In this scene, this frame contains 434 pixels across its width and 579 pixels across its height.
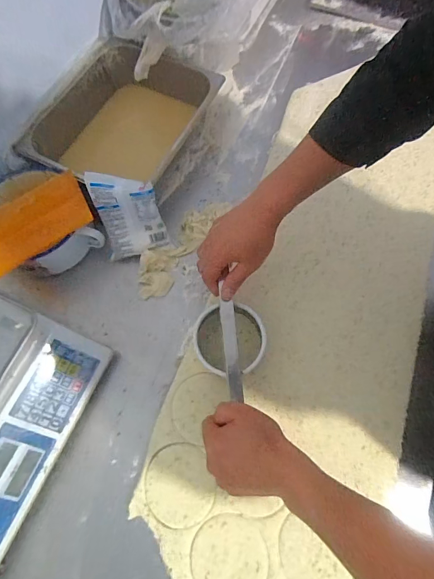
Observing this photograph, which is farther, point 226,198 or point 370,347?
point 226,198

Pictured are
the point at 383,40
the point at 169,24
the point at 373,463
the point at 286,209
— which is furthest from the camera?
the point at 383,40

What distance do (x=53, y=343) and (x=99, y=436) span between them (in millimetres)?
156

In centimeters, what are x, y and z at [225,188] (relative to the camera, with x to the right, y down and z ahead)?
(1.7, -20.4, 68.9)

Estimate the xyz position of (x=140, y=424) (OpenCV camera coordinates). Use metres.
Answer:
(-0.115, 0.198, 0.561)

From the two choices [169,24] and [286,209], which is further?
[169,24]

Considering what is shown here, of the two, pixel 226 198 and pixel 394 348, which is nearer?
pixel 394 348

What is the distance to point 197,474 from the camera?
1.764 feet

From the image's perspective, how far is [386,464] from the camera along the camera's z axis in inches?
20.64

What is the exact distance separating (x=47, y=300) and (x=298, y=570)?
52.3 cm

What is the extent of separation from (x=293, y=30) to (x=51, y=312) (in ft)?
2.84

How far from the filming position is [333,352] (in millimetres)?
586

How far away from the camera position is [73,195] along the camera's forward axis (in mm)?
554

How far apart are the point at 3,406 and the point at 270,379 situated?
0.37m

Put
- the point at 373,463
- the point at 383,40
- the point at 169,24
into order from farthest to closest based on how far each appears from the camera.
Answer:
the point at 383,40
the point at 169,24
the point at 373,463

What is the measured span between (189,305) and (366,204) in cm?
38.3

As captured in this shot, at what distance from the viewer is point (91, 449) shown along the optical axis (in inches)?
21.38

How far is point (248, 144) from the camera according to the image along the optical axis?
72.6cm

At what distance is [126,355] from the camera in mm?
596

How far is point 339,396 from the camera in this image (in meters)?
0.57

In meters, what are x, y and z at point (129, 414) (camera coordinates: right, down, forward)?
(-0.134, 0.185, 0.565)

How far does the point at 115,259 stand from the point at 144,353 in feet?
0.56

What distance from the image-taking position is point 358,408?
55.9cm
